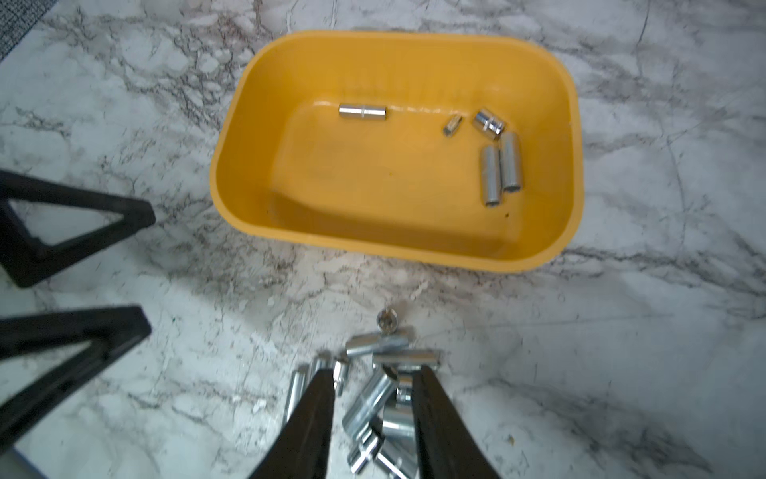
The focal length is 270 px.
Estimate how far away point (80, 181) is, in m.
0.284
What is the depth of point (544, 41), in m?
0.281
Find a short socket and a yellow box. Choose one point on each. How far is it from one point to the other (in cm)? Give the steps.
Short socket: pixel (490, 125), depth ≈ 23.6 cm
Yellow box: pixel (320, 178), depth ≈ 25.5 cm
Offset across the image ≈ 15.9 cm
Depth offset = 25.5 - 23.6 = 1.9 cm
Straight-line distance = sqrt(offset across the image^2 + depth offset^2) = sqrt(15.9^2 + 1.9^2) = 16.0 cm
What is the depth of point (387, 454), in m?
0.186
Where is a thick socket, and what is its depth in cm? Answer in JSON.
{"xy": [381, 384], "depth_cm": 18.6}
